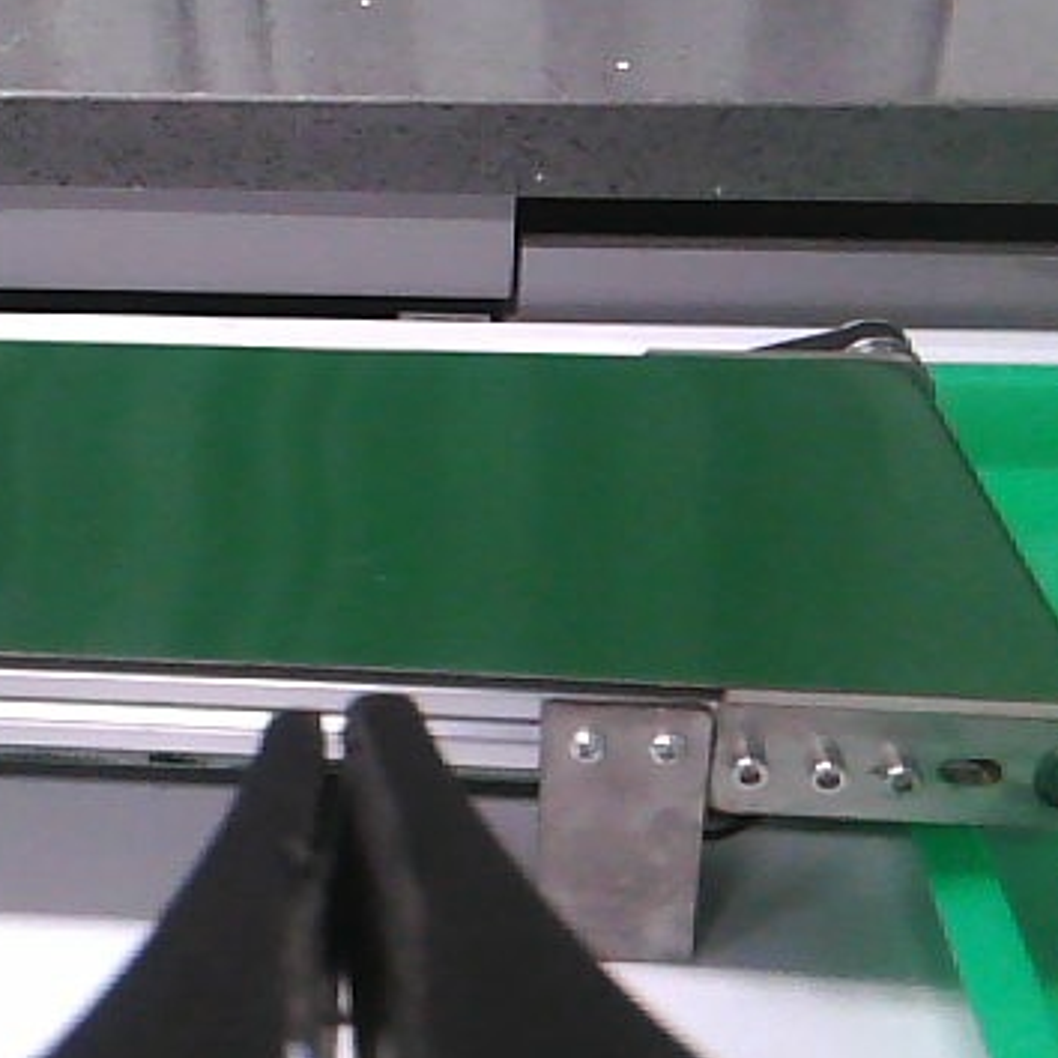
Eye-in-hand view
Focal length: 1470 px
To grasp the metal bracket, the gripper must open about thirty-three millimetres.
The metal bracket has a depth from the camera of two hundred ninety-six millimetres.
